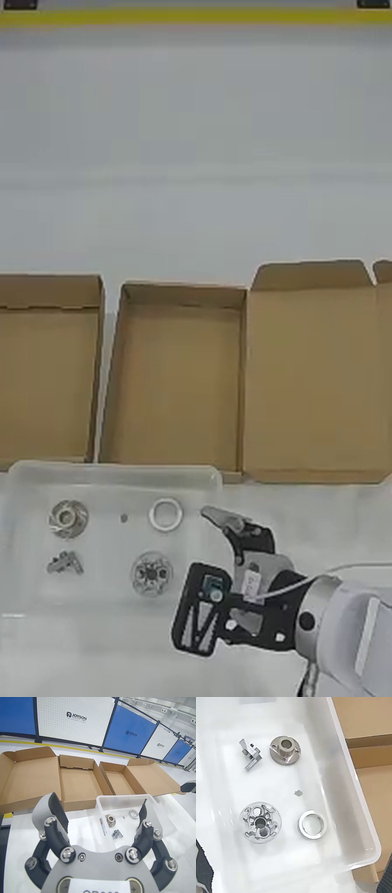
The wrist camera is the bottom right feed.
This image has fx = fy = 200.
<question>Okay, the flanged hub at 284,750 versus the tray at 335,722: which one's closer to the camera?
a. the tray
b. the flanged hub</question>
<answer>a</answer>
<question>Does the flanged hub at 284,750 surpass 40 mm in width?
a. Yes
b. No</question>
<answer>a</answer>
